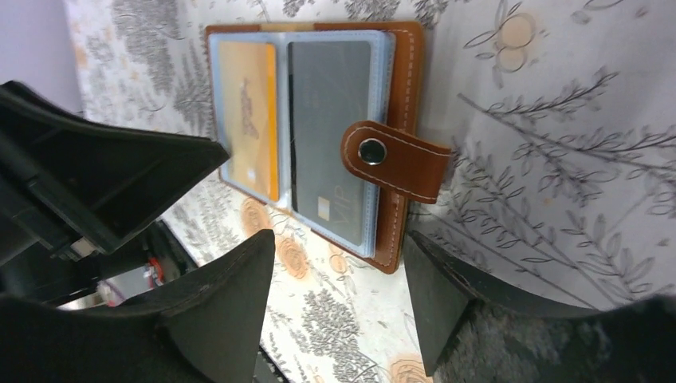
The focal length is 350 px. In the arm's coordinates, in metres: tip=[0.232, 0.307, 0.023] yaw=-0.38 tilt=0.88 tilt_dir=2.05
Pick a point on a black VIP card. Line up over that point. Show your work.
Black VIP card: at (329, 64)
Where the gripper would land: (353, 230)
Offset right in the picture ≈ -0.014 m
Offset up in the picture ≈ 0.070 m
Picture right, in the arm's axes = (cos(yaw), sin(yaw)) = (cos(-0.38), sin(-0.38)) = (0.929, -0.371)
Picture up, in the arm's axes = (-sin(yaw), cos(yaw)) = (0.371, 0.929)
Move = offset right * picture right + offset up * picture up = -0.014 * (0.929, -0.371) + 0.070 * (0.371, 0.929) = (0.013, 0.070) m
Target = tip + move = (0.232, 0.307) + (0.013, 0.070) = (0.245, 0.377) m
Length of the move = sqrt(0.013^2 + 0.070^2) = 0.071 m
Lined up already (within 0.02 m)? 0.071 >= 0.02, so no
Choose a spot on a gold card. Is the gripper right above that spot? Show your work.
Gold card: at (247, 65)
Where the gripper would land: (353, 230)
Offset right in the picture ≈ -0.076 m
Offset up in the picture ≈ 0.071 m
Picture right, in the arm's axes = (cos(yaw), sin(yaw)) = (cos(-0.38), sin(-0.38)) = (0.929, -0.371)
Picture up, in the arm's axes = (-sin(yaw), cos(yaw)) = (0.371, 0.929)
Move = offset right * picture right + offset up * picture up = -0.076 * (0.929, -0.371) + 0.071 * (0.371, 0.929) = (-0.044, 0.094) m
Target = tip + move = (0.232, 0.307) + (-0.044, 0.094) = (0.188, 0.401) m
Length of the move = sqrt((-0.044)^2 + 0.094^2) = 0.104 m
Lined up (within 0.02 m)? 0.104 >= 0.02, so no
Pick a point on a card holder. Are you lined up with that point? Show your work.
Card holder: at (393, 163)
Where the gripper would land: (353, 230)
Offset right in the picture ≈ 0.026 m
Offset up in the picture ≈ 0.037 m
Picture right, in the arm's axes = (cos(yaw), sin(yaw)) = (cos(-0.38), sin(-0.38)) = (0.929, -0.371)
Picture up, in the arm's axes = (-sin(yaw), cos(yaw)) = (0.371, 0.929)
Move = offset right * picture right + offset up * picture up = 0.026 * (0.929, -0.371) + 0.037 * (0.371, 0.929) = (0.038, 0.025) m
Target = tip + move = (0.232, 0.307) + (0.038, 0.025) = (0.270, 0.332) m
Length of the move = sqrt(0.038^2 + 0.025^2) = 0.045 m
Lined up (within 0.02 m)? 0.045 >= 0.02, so no
